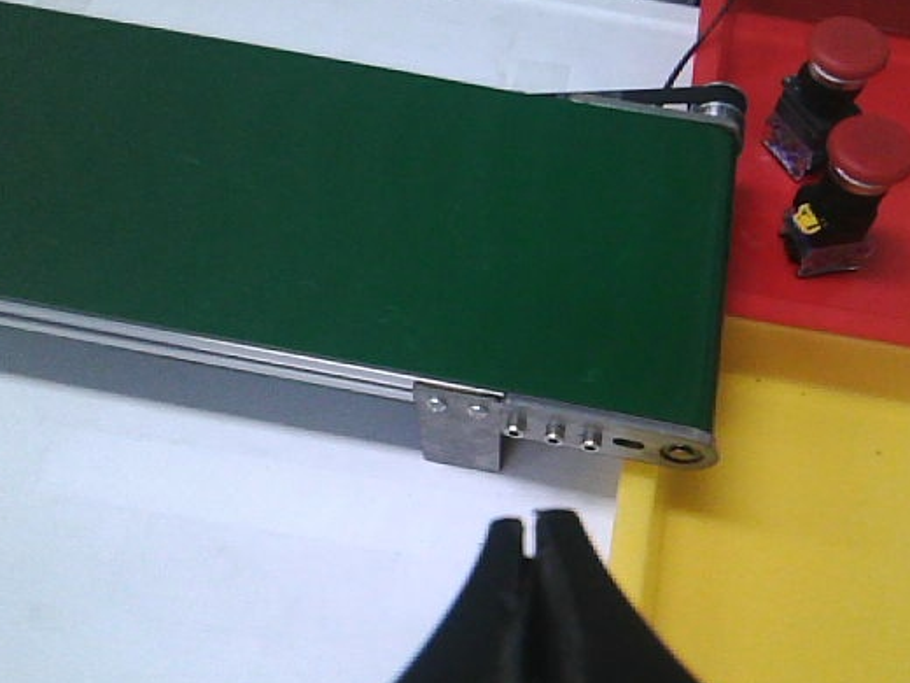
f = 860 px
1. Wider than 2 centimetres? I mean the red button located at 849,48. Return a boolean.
True
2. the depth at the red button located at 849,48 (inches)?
Its depth is about 15.9 inches.
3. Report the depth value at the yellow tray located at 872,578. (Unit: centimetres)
I'd estimate 35.7 centimetres.
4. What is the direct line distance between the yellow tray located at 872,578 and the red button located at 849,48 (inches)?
About 9.4 inches, straight-line.
